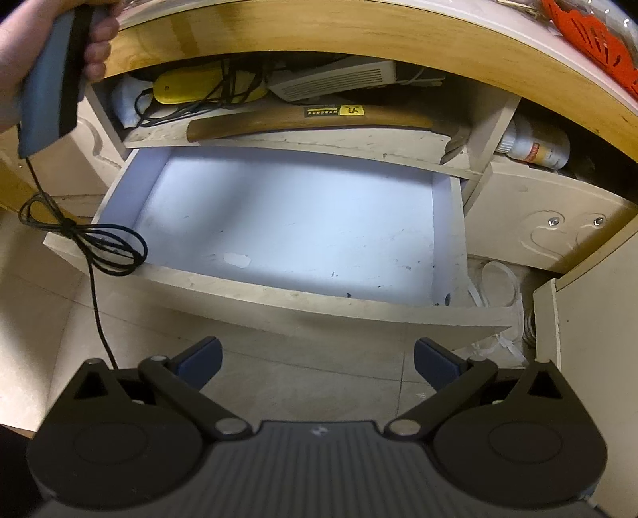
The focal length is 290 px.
Give me the range from the camera to the spot at pixel 558,325.
a. 28.8cm
b. 16.3cm
c. 89.5cm
d. 50.8cm
=> a
What distance is the spot at pixel 388,433 from the camera at?
a. 2.6cm
b. 5.4cm
=> b
Looking at this photo, what's the depth of the spot at pixel 135,305?
a. 41.2cm
b. 27.6cm
c. 61.5cm
d. 91.9cm
=> a
